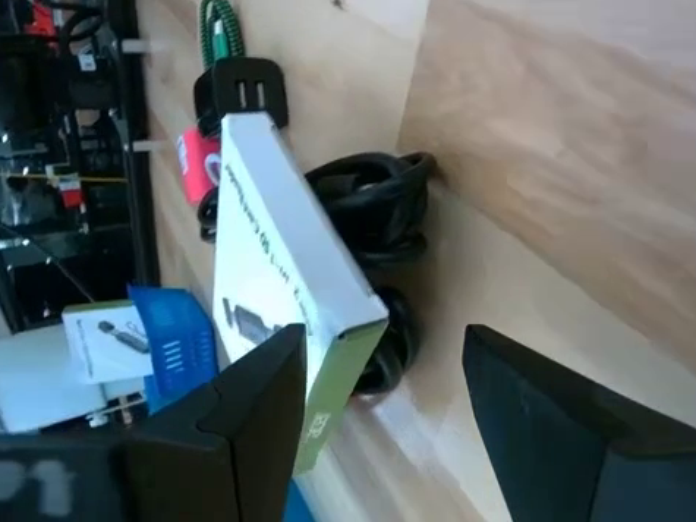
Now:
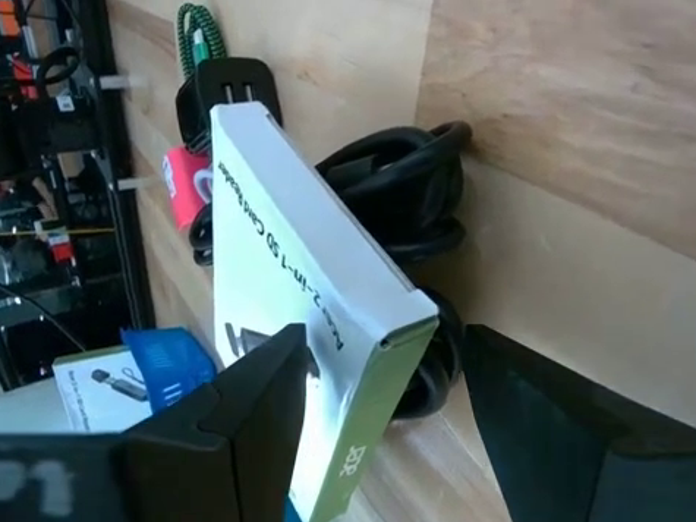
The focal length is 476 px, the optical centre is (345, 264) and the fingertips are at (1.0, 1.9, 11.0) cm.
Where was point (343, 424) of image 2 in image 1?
[309, 396]
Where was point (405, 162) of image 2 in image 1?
[380, 186]
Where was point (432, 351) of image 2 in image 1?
[388, 341]
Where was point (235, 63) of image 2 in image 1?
[250, 63]
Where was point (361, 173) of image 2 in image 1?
[344, 190]
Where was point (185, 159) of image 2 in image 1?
[198, 142]
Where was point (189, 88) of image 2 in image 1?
[206, 80]
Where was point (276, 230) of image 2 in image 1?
[268, 232]
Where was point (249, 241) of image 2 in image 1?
[246, 235]
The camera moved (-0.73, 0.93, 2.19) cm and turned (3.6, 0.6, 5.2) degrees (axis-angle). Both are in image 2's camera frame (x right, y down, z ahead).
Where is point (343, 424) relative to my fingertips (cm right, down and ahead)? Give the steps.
Same point in image 1: (309, 396)
Lens distortion: small
With the camera's turn undone = (309, 396) rotated by (-3.6, -0.6, -5.2) degrees = (317, 432)
Disparity in x = 317 − 343 = -26 px
Pixels from centre = 317 − 345 = -28 px
Depth = (focal length × move right − pixels from centre × move ahead) ÷ disparity = (476 × (-0.73) − (-28) × 2.19) ÷ (-26) = (-347.48 − (-61.32)) ÷ (-26) = -286.16 ÷ (-26) = 11.0 cm
Right of the camera = (x − centre x) × depth ÷ focal length = (343 − 345) × 11.0 ÷ 476 = 0.0 cm
Down from the camera = (y − centre y) × depth ÷ focal length = (424 − 264) × 11.0 ÷ 476 = 3.7 cm
Offset = (right, down, depth) − fingertips = (0.0, 3.7, 11.0) − (1.0, 1.9, 11.0) = (-1.0, 1.8, 0.0) cm
Would the fingertips close on that exact spot? maybe
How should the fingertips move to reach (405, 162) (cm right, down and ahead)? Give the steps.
Same point in image 1: (380, 186)
Lens distortion: small
With the camera's turn undone = (380, 186) rotated by (-3.6, -0.6, -5.2) degrees = (369, 214)
Disparity in y = 214 − 162 = 52 px
Pixels from centre = 214 − 264 = -50 px
Depth = (focal length × move down − pixels from centre × move ahead) ÷ disparity = (476 × 0.93 − (-50) × 2.19) ÷ 52 = (442.68 − (-109.5)) ÷ 52 = 552.18 ÷ 52 = 10.6 cm
Right of the camera = (x − centre x) × depth ÷ focal length = (405 − 345) × 10.6 ÷ 476 = 1.3 cm
Down from the camera = (y − centre y) × depth ÷ focal length = (162 − 264) × 10.6 ÷ 476 = -2.3 cm
Offset = (right, down, depth) − fingertips = (1.3, -2.3, 10.6) − (1.0, 1.9, 11.0) = (0.3, -4.2, -0.4) cm
Would the fingertips close on that exact spot? no
